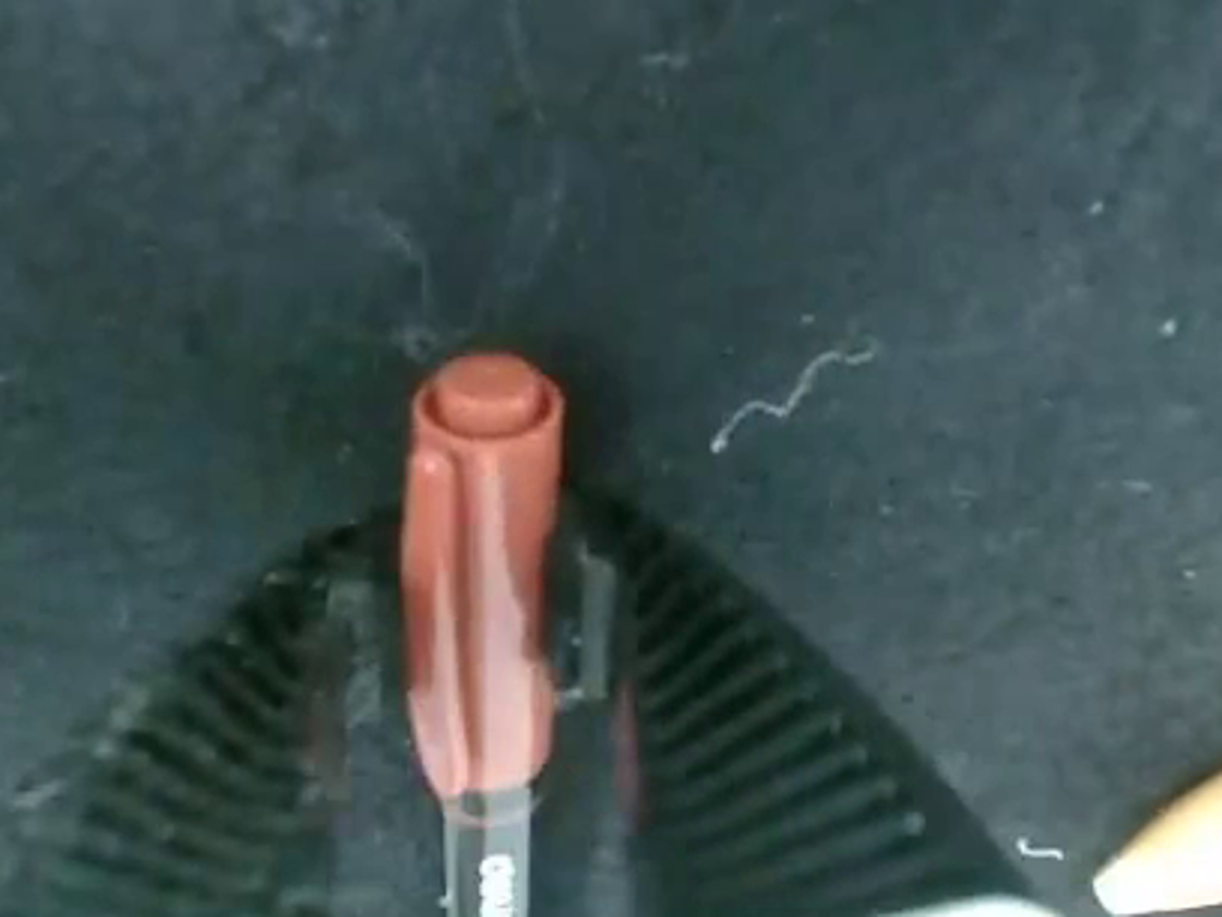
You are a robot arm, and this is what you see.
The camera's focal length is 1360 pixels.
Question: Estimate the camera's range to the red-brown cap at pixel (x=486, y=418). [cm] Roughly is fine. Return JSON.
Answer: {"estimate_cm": 11}

